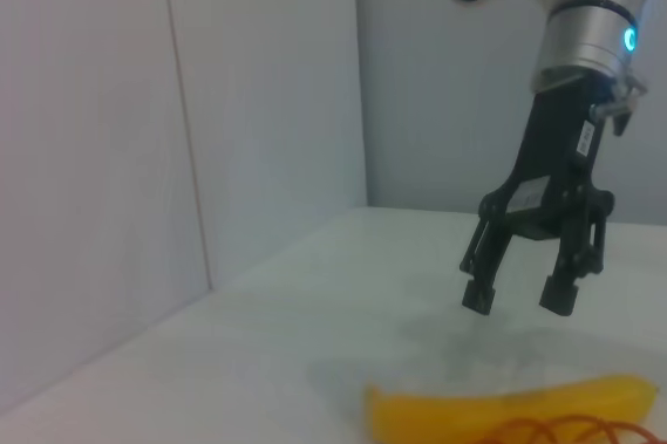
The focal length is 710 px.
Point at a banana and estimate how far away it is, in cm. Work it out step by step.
Position in the image: (417, 427)
Edges: (369, 425), (647, 412)
Apparent size = √((647 − 369)² + (425 − 412)²) = 278 px
True size ≈ 17.4 cm
Distance = focal length × true size / apparent size = 710 × 17.4 / 278 = 44.4 cm
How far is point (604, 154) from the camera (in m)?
0.893
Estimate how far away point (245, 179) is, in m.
0.748
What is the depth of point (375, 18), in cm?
95.2
